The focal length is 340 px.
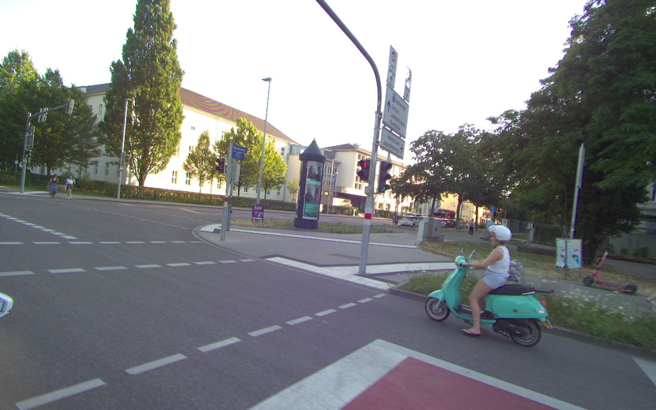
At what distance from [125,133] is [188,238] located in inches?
1069

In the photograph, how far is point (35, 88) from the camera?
32.3 metres

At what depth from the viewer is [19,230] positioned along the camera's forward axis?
935 centimetres

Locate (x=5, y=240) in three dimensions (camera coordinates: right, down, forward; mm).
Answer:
(-7311, 569, 7609)

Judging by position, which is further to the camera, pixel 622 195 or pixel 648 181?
pixel 622 195

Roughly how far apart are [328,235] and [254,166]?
29.2 m

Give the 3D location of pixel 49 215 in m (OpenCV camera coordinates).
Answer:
(-11.29, 0.04, 13.59)

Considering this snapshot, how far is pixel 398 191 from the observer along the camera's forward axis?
116 feet

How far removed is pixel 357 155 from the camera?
2950 inches

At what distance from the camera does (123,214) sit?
58.1 ft

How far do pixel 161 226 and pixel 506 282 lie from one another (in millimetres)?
14195

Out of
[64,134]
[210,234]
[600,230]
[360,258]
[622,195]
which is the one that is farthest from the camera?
[64,134]

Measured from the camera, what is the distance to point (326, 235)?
732 inches

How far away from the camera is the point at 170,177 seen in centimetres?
4988

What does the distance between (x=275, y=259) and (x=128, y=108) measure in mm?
32012

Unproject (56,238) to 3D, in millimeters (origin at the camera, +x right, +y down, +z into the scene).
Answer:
(-7032, 610, 8697)

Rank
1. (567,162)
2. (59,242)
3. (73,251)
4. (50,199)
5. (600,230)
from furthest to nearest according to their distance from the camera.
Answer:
(50,199) > (567,162) > (600,230) > (59,242) > (73,251)

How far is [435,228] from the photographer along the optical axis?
20344 mm

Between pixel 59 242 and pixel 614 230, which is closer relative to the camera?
pixel 59 242

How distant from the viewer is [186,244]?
1073 cm

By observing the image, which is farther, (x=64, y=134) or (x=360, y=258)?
(x=64, y=134)

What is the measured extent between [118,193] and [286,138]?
46.4 meters

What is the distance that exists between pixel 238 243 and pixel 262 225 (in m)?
7.70
